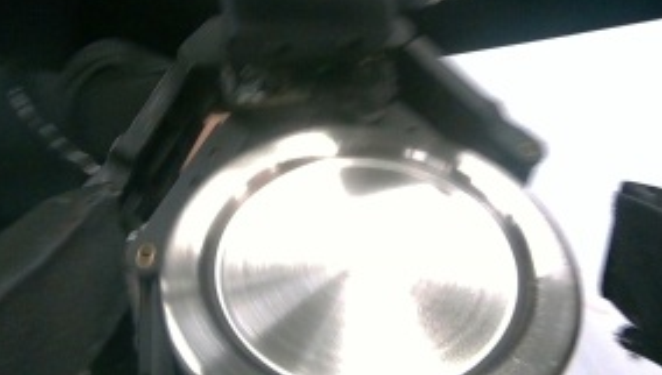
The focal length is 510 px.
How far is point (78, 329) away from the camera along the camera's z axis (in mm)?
73

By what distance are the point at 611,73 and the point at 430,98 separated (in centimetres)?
36.8

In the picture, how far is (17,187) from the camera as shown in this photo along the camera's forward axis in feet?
0.843

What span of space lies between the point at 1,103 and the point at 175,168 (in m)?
0.166

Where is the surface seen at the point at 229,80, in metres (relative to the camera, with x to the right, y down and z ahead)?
(-0.029, -0.031, 0.143)

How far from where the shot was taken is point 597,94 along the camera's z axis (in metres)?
0.419

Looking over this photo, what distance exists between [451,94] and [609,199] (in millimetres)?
236

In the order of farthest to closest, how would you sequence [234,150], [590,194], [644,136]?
[644,136], [590,194], [234,150]

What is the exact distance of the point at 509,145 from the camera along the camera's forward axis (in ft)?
0.466

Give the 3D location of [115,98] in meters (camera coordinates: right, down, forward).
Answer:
(-0.104, -0.043, 0.239)

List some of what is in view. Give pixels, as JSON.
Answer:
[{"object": "lid", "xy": [364, 280]}]

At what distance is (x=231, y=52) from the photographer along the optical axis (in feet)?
0.422

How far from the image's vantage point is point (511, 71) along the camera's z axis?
1.516ft

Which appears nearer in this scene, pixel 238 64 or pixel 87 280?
pixel 87 280

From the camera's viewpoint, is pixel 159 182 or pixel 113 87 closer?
pixel 159 182

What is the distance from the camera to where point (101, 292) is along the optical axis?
0.079m

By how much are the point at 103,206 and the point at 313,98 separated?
0.077 metres

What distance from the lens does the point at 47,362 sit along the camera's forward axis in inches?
2.60
